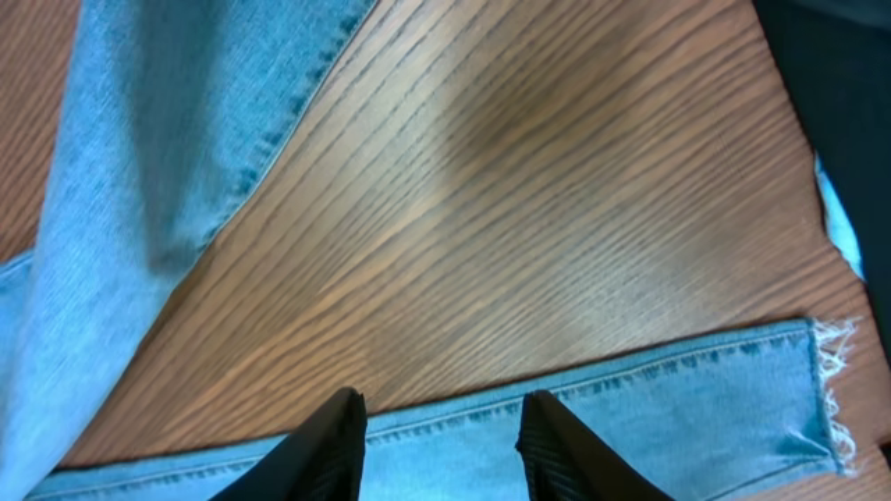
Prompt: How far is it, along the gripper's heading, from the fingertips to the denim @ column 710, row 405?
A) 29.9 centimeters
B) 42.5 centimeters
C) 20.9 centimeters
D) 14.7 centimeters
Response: D)

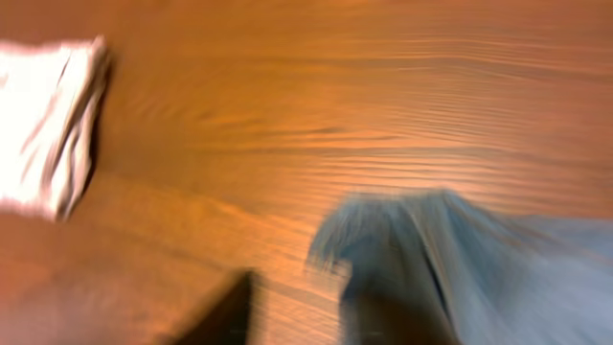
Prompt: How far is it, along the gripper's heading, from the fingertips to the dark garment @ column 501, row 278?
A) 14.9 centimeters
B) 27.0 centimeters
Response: A)

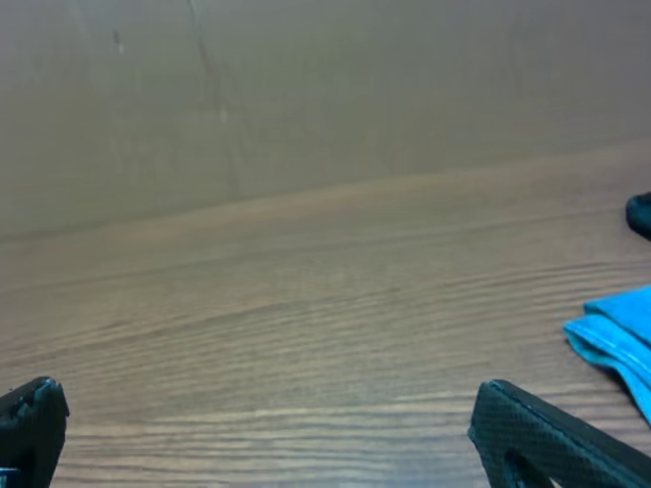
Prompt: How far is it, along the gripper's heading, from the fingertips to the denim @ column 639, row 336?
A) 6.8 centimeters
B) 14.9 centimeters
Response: B)

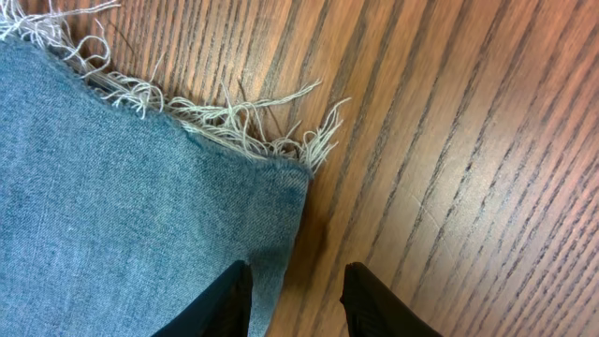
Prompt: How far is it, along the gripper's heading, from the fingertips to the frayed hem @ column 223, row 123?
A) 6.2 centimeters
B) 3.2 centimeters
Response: B)

